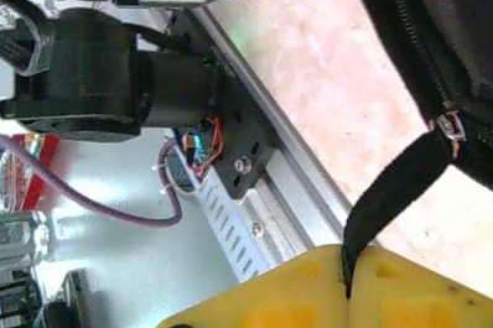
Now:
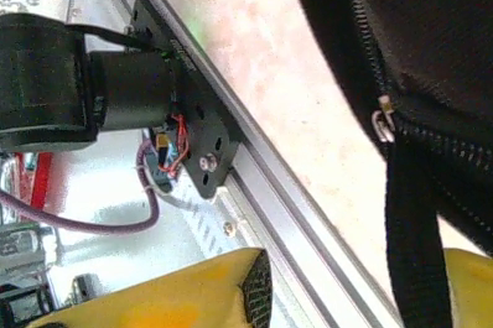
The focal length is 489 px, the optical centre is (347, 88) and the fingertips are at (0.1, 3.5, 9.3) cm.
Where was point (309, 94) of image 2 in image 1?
[355, 108]
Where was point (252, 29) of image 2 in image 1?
[300, 44]
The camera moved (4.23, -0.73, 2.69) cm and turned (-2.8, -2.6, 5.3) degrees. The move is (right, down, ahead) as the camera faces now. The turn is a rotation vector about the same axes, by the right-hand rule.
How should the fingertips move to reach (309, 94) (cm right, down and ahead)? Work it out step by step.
Match in image 1: (355, 108)
Lens distortion: small
Without the rotation = (355, 108) rotated by (2.8, 2.6, -5.3) degrees = (378, 82)
Parallax in x = 378 - 309 = 69 px
Pixels from centre = 378 - 347 = 31 px
Depth = (focal length × move right - pixels from centre × move ahead) / parallax = (489 × 4.23 - 31 × 2.69) / 69 = (2068.47 - 83.39) / 69 = 1985.08 / 69 = 28.8 cm
Right of the camera = (x - centre x) × depth / focal length = (309 - 347) × 28.8 / 489 = -2.2 cm
Down from the camera = (y - centre y) × depth / focal length = (94 - 88) × 28.8 / 489 = 0.4 cm
Offset = (right, down, depth) - fingertips = (-2.2, 0.4, 28.8) - (0.1, 3.5, 9.3) = (-2.3, -3.1, 19.5) cm
Between the fingers? no
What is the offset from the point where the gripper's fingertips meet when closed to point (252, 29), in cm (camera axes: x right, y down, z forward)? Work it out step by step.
Match in image 1: (300, 44)
Lens distortion: small
Without the rotation = (300, 44) rotated by (2.8, 2.6, -5.3) degrees = (317, 24)
Parallax in x = 317 - 252 = 65 px
Pixels from centre = 317 - 347 = -30 px
Depth = (focal length × move right - pixels from centre × move ahead) / parallax = (489 × 4.23 - (-30) × 2.69) / 65 = (2068.47 - (-80.7)) / 65 = 2149.17 / 65 = 33.1 cm
Right of the camera = (x - centre x) × depth / focal length = (252 - 347) × 33.1 / 489 = -6.4 cm
Down from the camera = (y - centre y) × depth / focal length = (29 - 88) × 33.1 / 489 = -4.0 cm
Offset = (right, down, depth) - fingertips = (-6.4, -4.0, 33.1) - (0.1, 3.5, 9.3) = (-6.5, -7.5, 23.8) cm
Between the fingers? no
